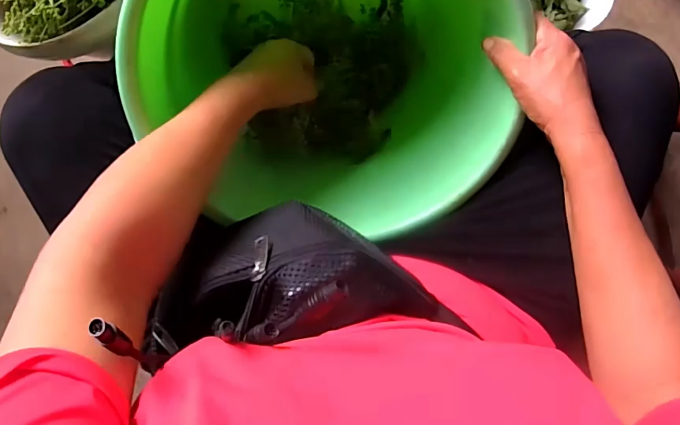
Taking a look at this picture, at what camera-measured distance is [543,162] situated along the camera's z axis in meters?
0.43

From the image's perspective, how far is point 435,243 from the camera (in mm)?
423

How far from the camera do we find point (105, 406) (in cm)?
18.9

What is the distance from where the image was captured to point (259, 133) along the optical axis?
0.53m

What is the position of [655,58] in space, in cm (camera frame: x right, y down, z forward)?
(31.1, -16.1, 38.6)

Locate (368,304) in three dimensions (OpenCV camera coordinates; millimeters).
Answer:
(19, 60, 314)

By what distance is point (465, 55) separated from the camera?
1.586 ft

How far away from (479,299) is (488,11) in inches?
10.03

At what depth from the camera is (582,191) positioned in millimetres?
337

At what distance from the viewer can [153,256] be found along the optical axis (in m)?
0.28

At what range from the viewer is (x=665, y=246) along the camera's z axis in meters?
0.74

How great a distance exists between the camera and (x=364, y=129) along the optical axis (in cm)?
54.8

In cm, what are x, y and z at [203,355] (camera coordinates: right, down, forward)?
(-6.8, 7.1, 22.9)
